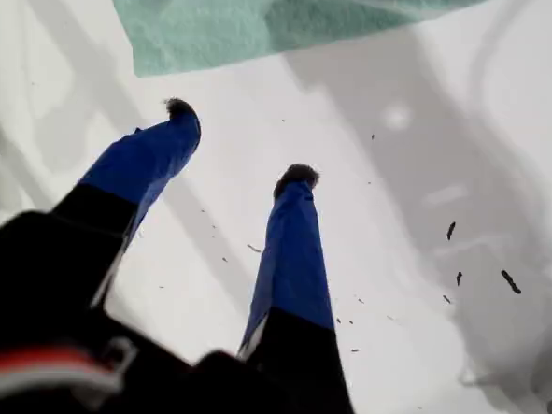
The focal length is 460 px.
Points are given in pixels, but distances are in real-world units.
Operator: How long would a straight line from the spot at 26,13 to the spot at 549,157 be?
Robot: ~336 mm
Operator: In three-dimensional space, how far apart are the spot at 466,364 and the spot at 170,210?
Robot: ~229 mm
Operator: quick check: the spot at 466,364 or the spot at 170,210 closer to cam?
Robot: the spot at 466,364
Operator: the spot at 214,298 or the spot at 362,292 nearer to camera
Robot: the spot at 362,292
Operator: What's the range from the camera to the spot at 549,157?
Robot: ~213 mm
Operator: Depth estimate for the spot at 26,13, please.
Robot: ~320 mm
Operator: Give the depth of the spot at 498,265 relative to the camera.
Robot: ~247 mm
